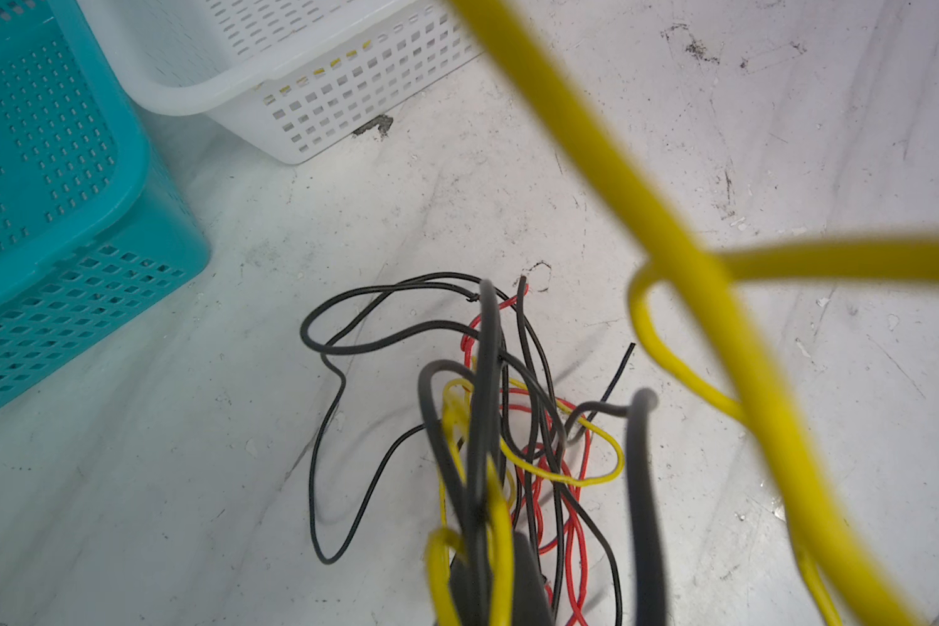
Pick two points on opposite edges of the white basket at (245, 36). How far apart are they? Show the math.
Real size ≈ 21.4 cm
Edge pixels: (106, 56), (473, 56)
Size in the image = 473 - 106 = 367 px
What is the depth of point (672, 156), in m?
0.298
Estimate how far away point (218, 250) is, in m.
0.296
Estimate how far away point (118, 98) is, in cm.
20.0
